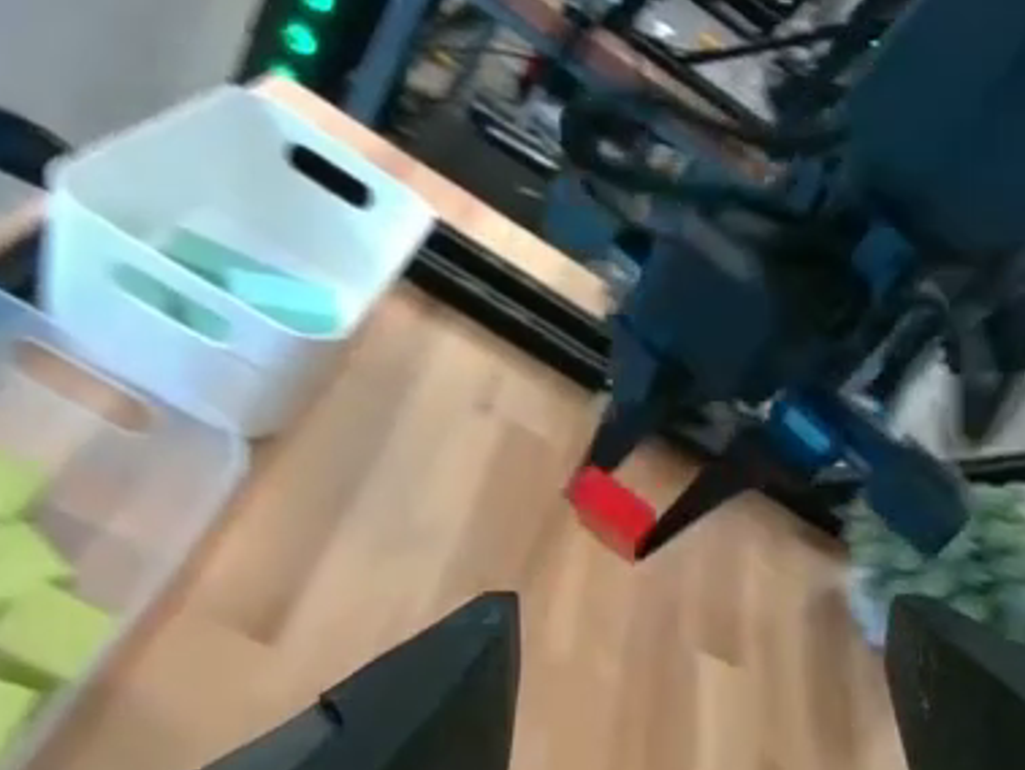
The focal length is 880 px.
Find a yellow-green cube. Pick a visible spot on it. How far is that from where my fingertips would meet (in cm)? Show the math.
Where the fingertips would meet: pixel (721, 638), depth ≈ 11.0 cm
Yellow-green cube: pixel (42, 641), depth ≈ 29.2 cm
Ahead = object depth - fingertip depth = 29.2 - 11.0 = 18.2 cm
Right of the fingertips ≈ -21.1 cm
Down from the fingertips ≈ 3.3 cm
Total distance = sqrt(ahead^2 + right^2 + down^2) = sqrt(18.2^2 + (-21.1)^2 + 3.3^2) = 28.1 cm
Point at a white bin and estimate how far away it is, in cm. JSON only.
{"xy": [229, 174], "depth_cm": 52.3}
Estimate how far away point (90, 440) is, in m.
0.393
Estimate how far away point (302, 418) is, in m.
0.478
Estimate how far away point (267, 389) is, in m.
0.423
